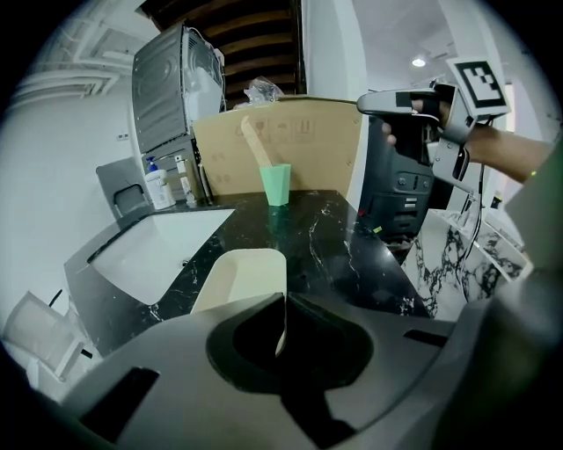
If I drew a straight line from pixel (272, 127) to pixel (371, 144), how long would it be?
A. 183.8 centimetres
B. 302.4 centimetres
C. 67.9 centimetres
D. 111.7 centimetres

C

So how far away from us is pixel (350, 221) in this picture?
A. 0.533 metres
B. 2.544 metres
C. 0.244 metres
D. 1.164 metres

C

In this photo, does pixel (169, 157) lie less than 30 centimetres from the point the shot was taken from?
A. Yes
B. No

B

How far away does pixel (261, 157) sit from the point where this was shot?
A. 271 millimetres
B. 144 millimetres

A

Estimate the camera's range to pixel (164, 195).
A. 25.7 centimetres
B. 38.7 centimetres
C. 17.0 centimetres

B

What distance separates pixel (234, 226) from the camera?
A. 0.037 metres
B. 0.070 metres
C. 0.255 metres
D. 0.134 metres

C

